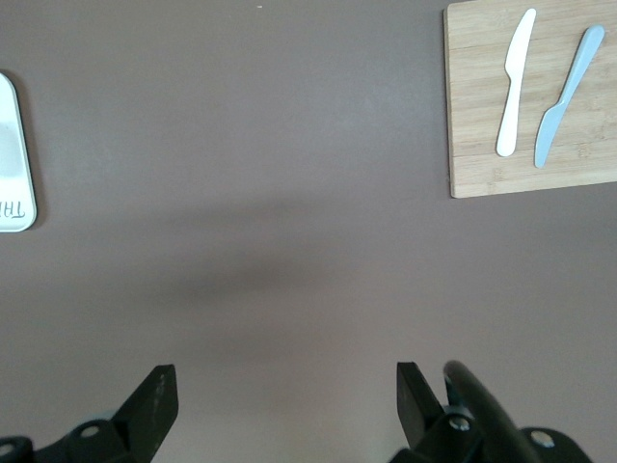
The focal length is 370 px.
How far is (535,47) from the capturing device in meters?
0.452

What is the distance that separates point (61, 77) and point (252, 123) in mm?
262

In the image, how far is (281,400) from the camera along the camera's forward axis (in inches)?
22.80

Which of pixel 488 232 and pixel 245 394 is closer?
pixel 488 232

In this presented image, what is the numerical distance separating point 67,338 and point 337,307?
42.1 cm

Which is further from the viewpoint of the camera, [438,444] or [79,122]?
[79,122]

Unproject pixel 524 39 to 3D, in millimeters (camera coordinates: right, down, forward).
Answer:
(260, -236, 449)

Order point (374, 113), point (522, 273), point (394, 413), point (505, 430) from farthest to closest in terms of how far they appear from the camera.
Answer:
1. point (394, 413)
2. point (522, 273)
3. point (374, 113)
4. point (505, 430)

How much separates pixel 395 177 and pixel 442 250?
12.2cm

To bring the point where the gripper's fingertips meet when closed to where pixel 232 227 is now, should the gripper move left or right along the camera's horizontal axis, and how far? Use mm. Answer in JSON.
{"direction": "left", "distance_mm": 99}

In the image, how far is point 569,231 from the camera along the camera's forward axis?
508 millimetres

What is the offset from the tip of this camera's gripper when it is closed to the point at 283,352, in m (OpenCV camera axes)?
(-0.030, 0.120, 0.398)

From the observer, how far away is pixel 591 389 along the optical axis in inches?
21.92

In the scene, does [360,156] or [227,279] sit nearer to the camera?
[360,156]

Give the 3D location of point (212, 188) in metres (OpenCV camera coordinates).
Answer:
(-0.136, -0.061, 0.516)

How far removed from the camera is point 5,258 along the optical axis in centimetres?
54.8

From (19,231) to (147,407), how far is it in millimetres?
558

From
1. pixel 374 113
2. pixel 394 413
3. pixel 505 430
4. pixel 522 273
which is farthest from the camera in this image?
pixel 394 413

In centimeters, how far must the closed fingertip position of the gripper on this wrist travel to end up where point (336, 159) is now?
37.5

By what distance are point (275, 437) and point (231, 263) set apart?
0.964 feet

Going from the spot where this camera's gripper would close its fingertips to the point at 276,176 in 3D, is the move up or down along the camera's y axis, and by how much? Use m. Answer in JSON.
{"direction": "up", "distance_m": 0.137}

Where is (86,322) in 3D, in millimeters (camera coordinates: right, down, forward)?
(-343, 137, 565)

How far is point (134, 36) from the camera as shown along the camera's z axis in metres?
0.479

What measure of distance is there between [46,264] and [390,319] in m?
0.515

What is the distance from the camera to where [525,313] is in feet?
1.754

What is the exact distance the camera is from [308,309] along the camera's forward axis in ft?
1.791

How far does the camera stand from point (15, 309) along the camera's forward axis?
56.5 centimetres
